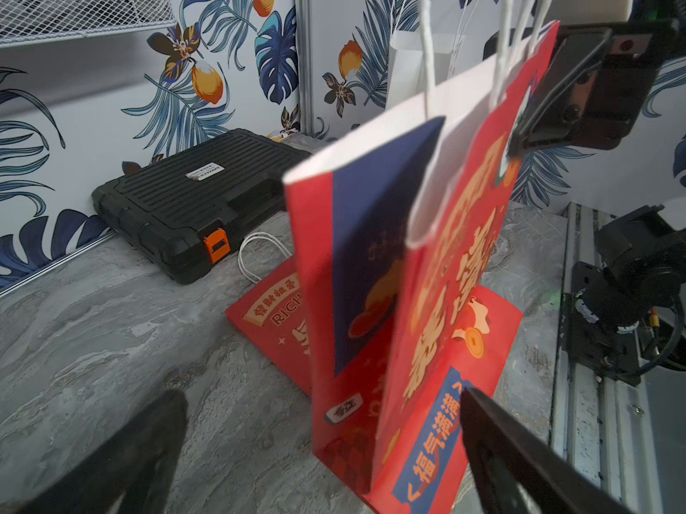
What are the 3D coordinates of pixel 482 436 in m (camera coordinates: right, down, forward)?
(0.040, 0.049, 0.089)

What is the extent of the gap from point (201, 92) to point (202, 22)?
0.397 ft

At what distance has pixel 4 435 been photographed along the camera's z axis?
29.2cm

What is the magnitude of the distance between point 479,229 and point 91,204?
643mm

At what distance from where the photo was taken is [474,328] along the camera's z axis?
411 mm

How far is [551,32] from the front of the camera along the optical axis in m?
0.166

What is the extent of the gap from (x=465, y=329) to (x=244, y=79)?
70.7 centimetres

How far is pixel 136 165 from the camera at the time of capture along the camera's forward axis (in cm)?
54.5

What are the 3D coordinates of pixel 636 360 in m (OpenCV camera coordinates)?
(0.375, 0.124, 0.402)

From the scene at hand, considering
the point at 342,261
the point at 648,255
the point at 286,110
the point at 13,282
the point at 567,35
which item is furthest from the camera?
the point at 286,110

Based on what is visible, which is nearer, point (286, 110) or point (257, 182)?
point (257, 182)

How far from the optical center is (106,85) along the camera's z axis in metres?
0.453

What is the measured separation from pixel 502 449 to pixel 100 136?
66.3 centimetres

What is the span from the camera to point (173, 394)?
0.089 metres

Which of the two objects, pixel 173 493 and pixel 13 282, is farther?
pixel 13 282

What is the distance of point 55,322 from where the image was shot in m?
0.385

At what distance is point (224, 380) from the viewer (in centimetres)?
35.1
